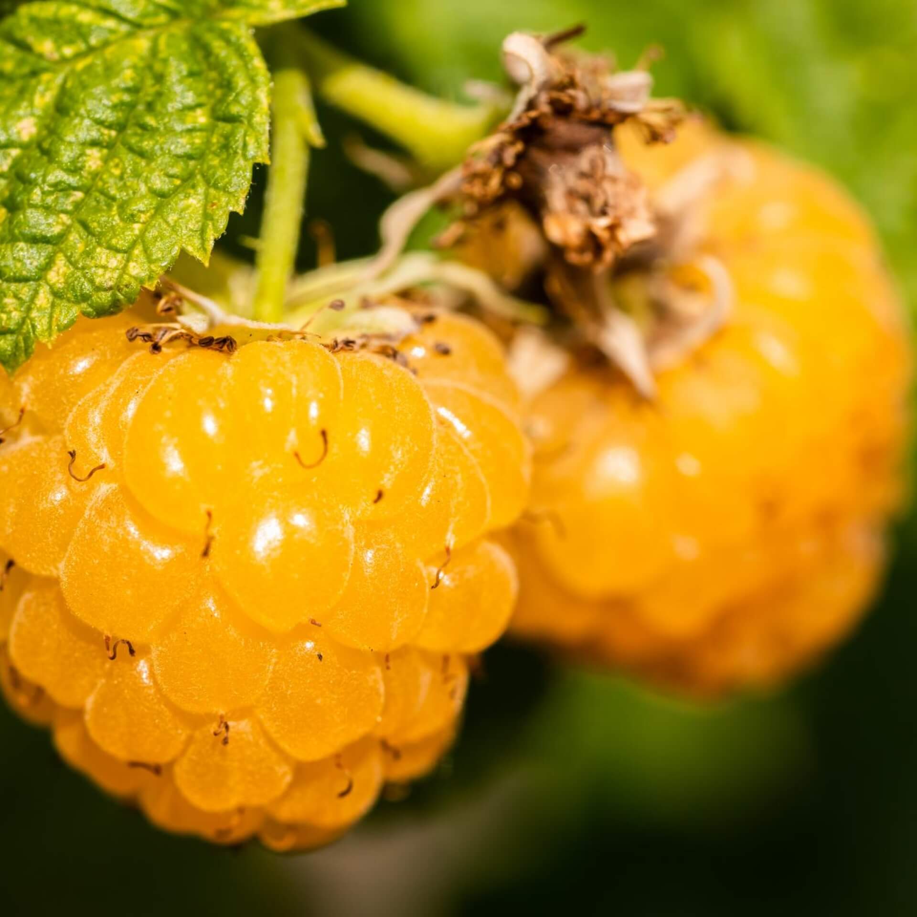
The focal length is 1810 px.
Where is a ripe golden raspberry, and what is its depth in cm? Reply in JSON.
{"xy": [728, 440], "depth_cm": 6.4}
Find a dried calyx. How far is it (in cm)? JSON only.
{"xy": [598, 206], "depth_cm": 5.8}
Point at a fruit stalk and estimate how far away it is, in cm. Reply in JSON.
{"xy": [284, 182], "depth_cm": 5.7}
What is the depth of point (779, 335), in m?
0.066
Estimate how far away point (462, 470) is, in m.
0.053
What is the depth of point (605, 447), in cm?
6.4
